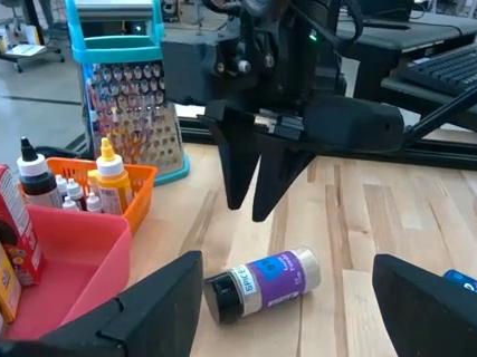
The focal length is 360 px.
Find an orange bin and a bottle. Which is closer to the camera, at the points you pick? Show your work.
Orange bin: at (70, 167), depth ≈ 48.0 cm
Bottle: at (113, 177), depth ≈ 40.3 cm
Comparison: 40.3 < 48.0
Answer: bottle
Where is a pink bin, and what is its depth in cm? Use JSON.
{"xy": [83, 239], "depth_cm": 39.1}
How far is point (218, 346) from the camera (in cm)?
32.9
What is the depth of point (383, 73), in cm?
84.5
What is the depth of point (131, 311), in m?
0.07
